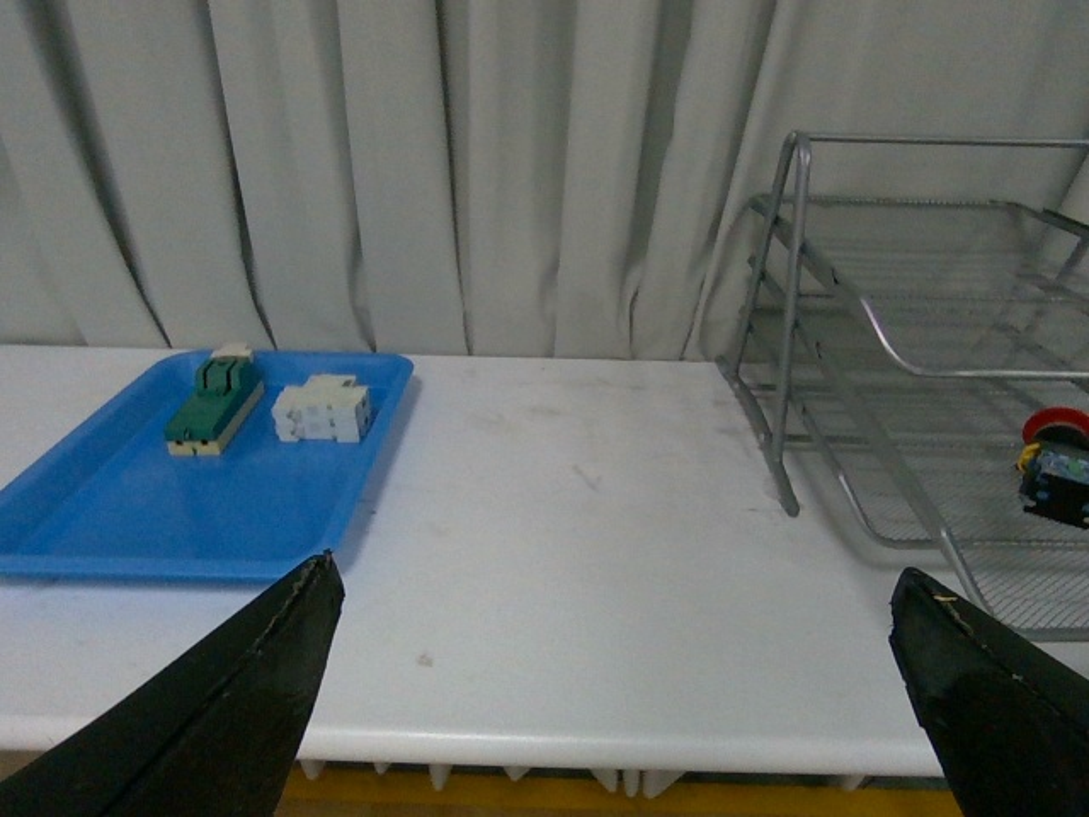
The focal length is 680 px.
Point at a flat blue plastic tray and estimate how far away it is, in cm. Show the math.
Pixel: (119, 501)
Opposite edges: (35, 463), (372, 469)
Size in pixels = √((372 - 35)² + (469 - 463)²) = 337 px
Real size ≈ 26.0 cm
Depth = focal length · real size / size in pixels = 680 · 26.0 / 337 = 52.5 cm
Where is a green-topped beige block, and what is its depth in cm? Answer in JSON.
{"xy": [215, 402], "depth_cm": 60.8}
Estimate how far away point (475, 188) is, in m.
0.64
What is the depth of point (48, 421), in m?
0.63
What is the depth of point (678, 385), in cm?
71.4
